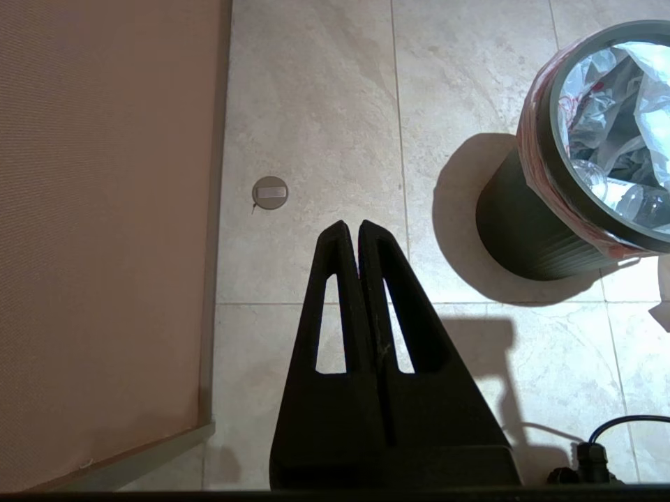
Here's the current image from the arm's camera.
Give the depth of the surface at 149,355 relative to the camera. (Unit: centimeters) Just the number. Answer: 42.7
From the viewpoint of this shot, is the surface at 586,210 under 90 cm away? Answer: Yes.
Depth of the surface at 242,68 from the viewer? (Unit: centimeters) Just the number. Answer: 80.7
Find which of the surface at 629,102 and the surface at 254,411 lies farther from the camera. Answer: surface at 254,411
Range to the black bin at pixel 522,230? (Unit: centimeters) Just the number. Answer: 61.5
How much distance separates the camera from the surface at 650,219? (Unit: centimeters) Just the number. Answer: 53.0
